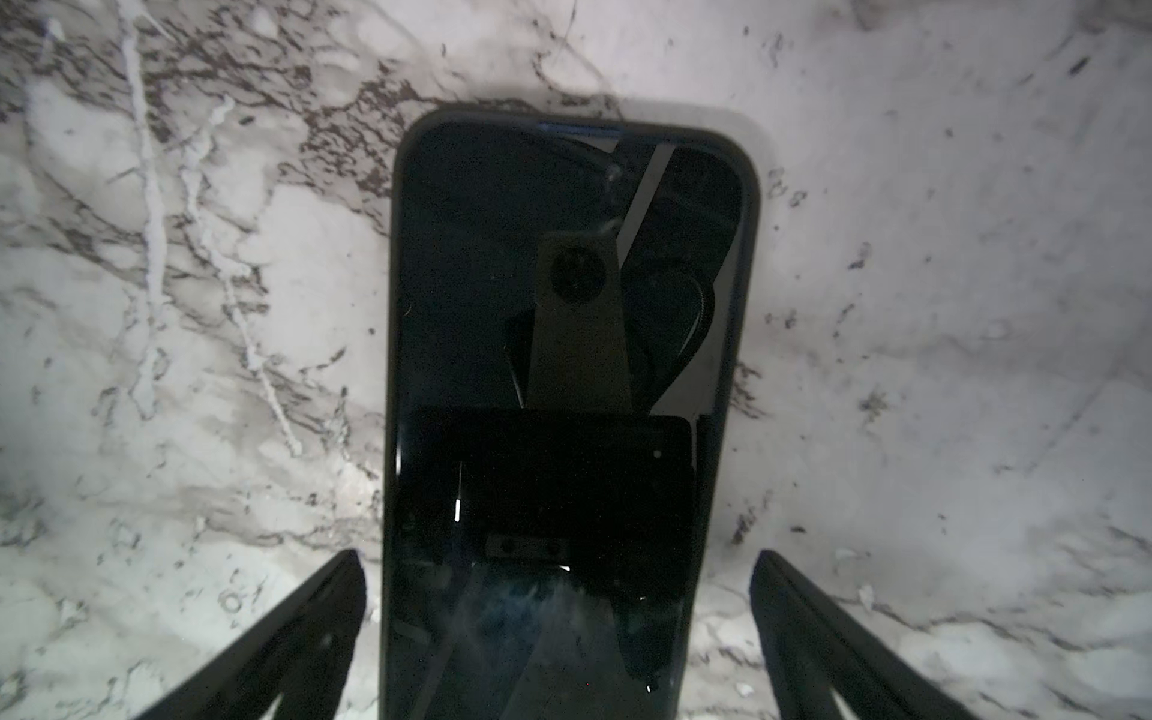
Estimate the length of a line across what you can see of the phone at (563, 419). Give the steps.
Physical size ~ 8.0 cm
Edge pixels: (387, 412), (723, 426)
Size in the image = sqrt((723 - 387)**2 + (426 - 412)**2) = 336 px
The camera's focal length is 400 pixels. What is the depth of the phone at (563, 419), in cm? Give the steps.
Depth = focal length * physical size / size in the image = 400 * 8.0 / 336 = 9.5 cm
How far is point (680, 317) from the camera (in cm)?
9.2
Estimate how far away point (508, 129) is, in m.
0.085
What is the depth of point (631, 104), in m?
0.089
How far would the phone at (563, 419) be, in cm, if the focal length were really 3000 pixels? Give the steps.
Depth = focal length * physical size / size in the image = 3000 * 8.0 / 336 = 71.4 cm
